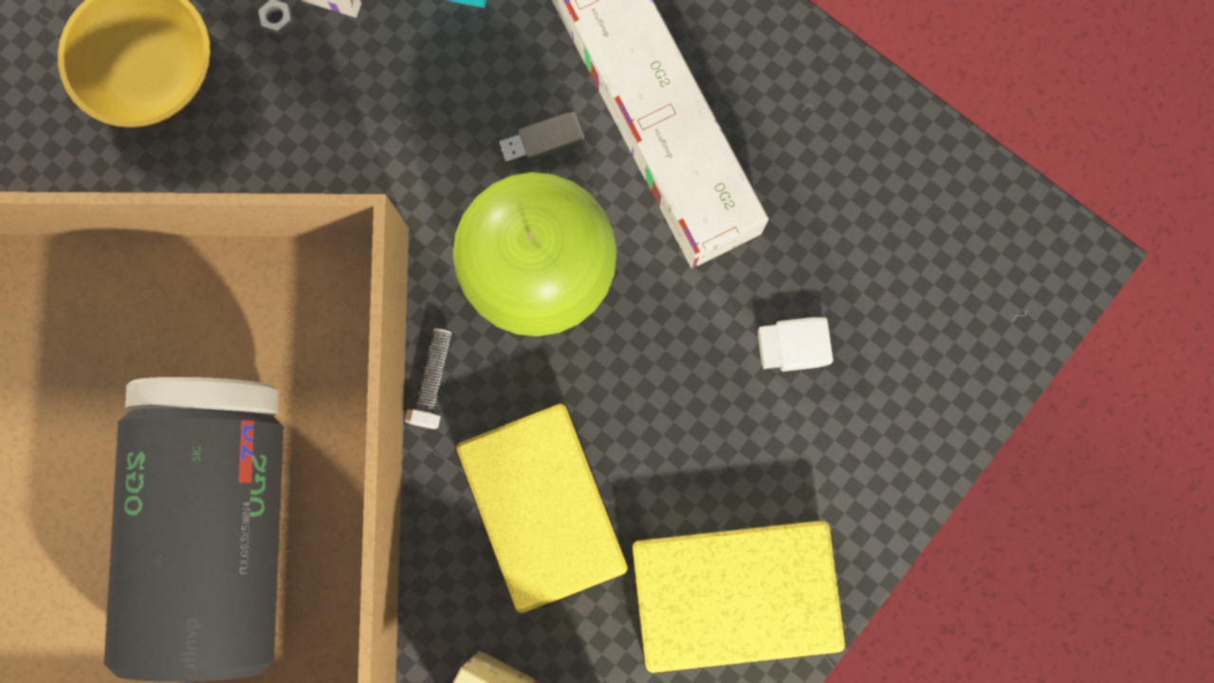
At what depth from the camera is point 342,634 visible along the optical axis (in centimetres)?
70.2

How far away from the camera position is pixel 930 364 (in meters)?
0.72

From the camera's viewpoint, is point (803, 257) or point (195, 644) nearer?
point (195, 644)

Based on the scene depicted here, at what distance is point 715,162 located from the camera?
0.70 m

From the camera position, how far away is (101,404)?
71.9cm

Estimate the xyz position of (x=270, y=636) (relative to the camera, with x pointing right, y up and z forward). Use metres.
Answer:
(-0.166, -0.145, 0.659)

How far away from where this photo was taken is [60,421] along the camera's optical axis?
718 mm

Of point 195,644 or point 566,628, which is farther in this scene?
point 566,628

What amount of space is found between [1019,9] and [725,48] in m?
0.91

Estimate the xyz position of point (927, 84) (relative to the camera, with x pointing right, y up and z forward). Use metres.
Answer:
(0.364, 0.291, 1.519)

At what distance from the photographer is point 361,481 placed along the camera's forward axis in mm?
713

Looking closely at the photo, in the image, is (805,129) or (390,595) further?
(805,129)

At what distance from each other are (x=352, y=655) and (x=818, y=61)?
41.0cm

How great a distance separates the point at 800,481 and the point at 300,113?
1.121 feet

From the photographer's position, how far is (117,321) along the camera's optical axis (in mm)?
725

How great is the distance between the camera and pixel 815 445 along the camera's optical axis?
0.72 metres

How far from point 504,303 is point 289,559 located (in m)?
0.18
